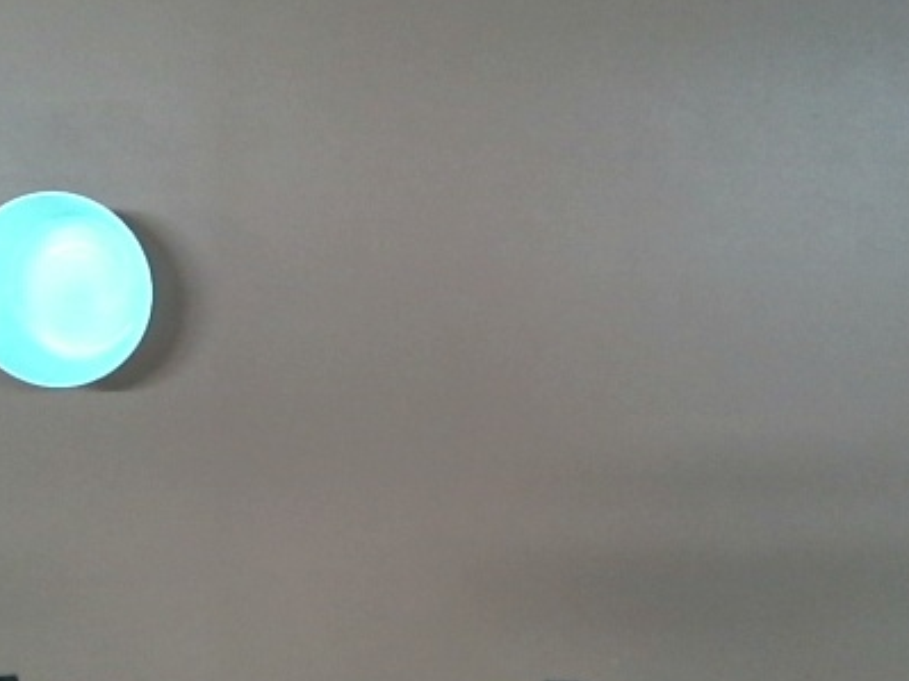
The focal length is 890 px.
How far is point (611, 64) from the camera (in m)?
0.56
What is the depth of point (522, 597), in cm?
60.9
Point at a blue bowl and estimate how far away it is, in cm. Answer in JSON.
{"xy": [55, 285], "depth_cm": 57.9}
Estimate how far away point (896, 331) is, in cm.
58.3
